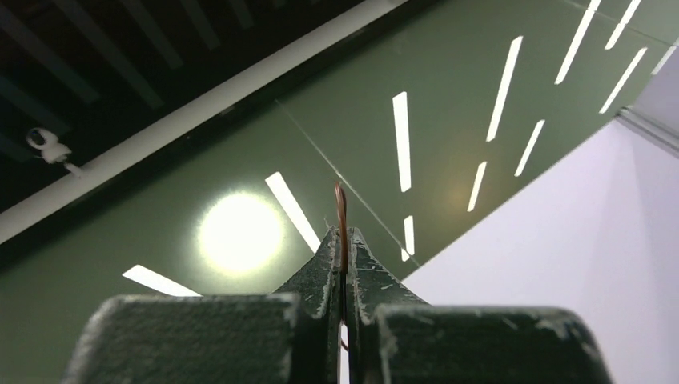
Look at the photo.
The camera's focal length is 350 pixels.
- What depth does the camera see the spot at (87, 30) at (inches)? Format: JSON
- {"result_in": 44.4}
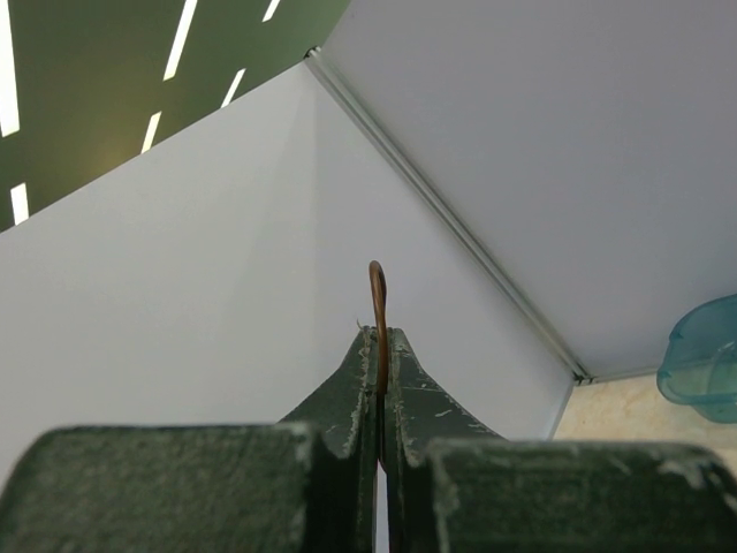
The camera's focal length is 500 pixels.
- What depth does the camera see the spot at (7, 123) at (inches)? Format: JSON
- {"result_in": 100.7}
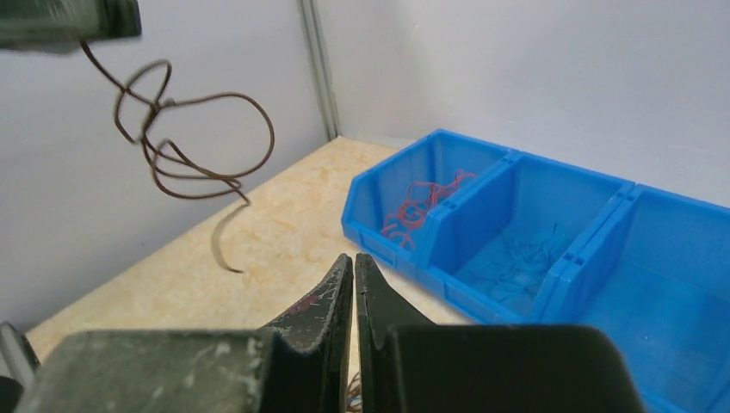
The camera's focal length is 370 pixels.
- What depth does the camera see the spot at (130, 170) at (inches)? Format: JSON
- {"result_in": 25.0}
